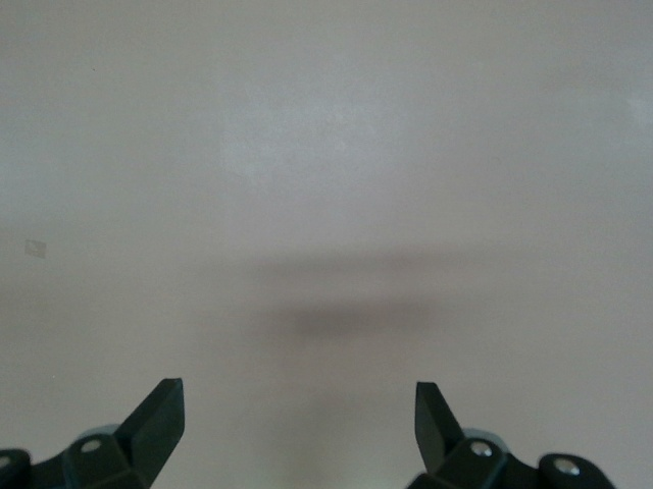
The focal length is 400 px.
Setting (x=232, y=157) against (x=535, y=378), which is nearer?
(x=232, y=157)

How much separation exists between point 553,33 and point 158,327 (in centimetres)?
67.7

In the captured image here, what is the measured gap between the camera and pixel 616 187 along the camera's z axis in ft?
1.772

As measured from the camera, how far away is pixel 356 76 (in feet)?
1.713

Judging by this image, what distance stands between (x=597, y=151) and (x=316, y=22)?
0.416 meters

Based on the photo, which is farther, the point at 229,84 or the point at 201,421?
the point at 201,421

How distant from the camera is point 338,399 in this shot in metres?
0.589

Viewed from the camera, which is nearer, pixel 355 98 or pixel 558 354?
pixel 355 98

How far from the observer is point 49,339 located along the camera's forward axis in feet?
1.901

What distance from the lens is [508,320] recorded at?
22.39 inches

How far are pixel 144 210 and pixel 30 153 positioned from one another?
0.174 metres

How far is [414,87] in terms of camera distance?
0.523 m

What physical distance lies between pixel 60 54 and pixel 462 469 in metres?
0.656

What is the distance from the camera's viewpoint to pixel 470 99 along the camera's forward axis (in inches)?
20.67

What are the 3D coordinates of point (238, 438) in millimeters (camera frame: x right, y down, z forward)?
(-139, 295, 599)

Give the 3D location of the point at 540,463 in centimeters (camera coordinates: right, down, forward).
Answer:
(5.3, 5.5, 9.8)

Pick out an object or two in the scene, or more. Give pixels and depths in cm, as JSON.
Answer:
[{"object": "table", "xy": [297, 398], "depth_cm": 58.9}]

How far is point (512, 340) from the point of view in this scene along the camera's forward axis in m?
0.573
